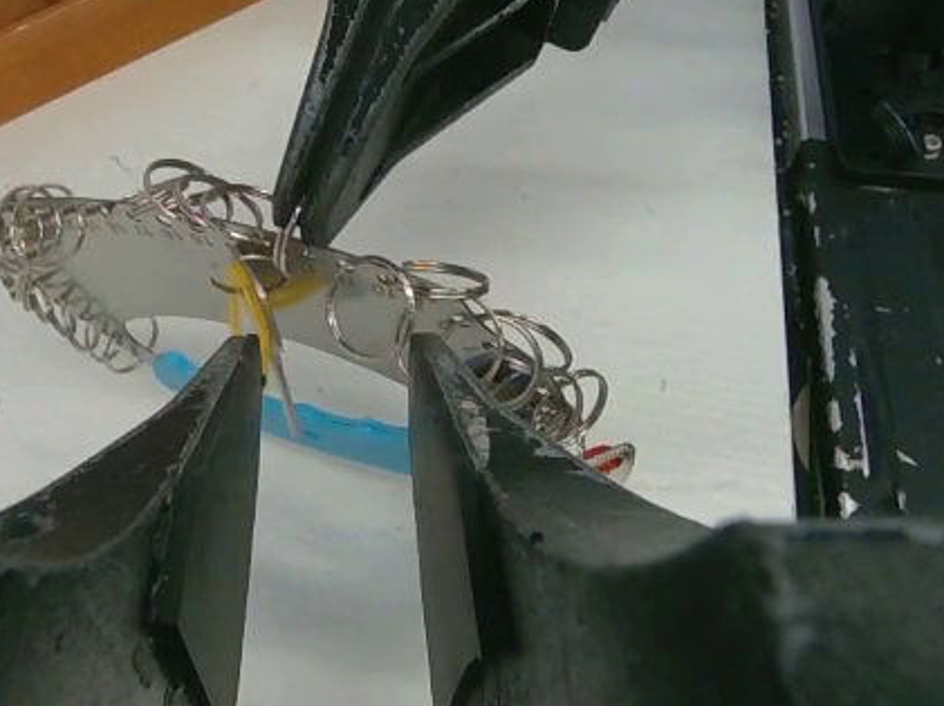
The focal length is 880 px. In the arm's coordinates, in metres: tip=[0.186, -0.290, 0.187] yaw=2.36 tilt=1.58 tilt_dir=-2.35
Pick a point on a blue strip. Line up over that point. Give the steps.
Blue strip: at (373, 442)
Where the gripper would land: (425, 643)
Offset right in the picture ≈ -0.013 m
Offset up in the picture ≈ 0.064 m
Picture right, in the arm's axes = (cos(yaw), sin(yaw)) = (cos(2.36), sin(2.36)) = (-0.710, 0.704)
Picture up, in the arm's axes = (-sin(yaw), cos(yaw)) = (-0.704, -0.710)
Move = offset right * picture right + offset up * picture up = -0.013 * (-0.710, 0.704) + 0.064 * (-0.704, -0.710) = (-0.036, -0.055) m
Goal = tip + move = (0.186, -0.290) + (-0.036, -0.055) = (0.150, -0.345) m
Length of the move = sqrt((-0.036)^2 + (-0.055)^2) = 0.066 m
Lined up already (within 0.02 m)? 0.066 >= 0.02, so no
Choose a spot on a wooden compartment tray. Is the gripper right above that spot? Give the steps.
Wooden compartment tray: at (59, 10)
Where the gripper would land: (425, 643)
Offset right in the picture ≈ -0.163 m
Offset up in the picture ≈ 0.295 m
Picture right, in the arm's axes = (cos(yaw), sin(yaw)) = (cos(2.36), sin(2.36)) = (-0.710, 0.704)
Picture up, in the arm's axes = (-sin(yaw), cos(yaw)) = (-0.704, -0.710)
Move = offset right * picture right + offset up * picture up = -0.163 * (-0.710, 0.704) + 0.295 * (-0.704, -0.710) = (-0.092, -0.324) m
Goal = tip + move = (0.186, -0.290) + (-0.092, -0.324) = (0.094, -0.614) m
Length of the move = sqrt((-0.092)^2 + (-0.324)^2) = 0.337 m
Lined up (within 0.02 m)? 0.337 >= 0.02, so no
